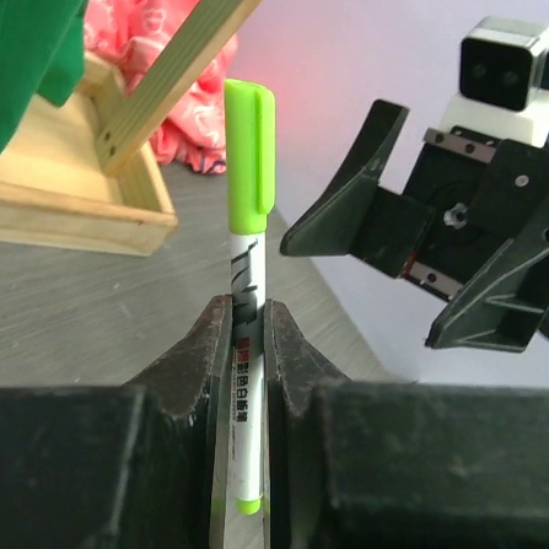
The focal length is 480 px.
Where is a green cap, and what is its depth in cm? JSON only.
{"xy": [248, 101], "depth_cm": 12.3}
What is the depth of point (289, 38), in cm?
76.2
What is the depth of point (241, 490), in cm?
15.7
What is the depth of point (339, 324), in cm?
68.9
